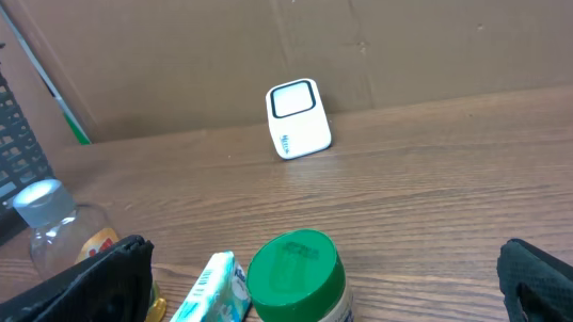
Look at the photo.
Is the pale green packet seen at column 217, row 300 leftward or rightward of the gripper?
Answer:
left
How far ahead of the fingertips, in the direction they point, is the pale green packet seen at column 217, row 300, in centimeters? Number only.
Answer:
12.1
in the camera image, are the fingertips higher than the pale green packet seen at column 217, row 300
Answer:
yes
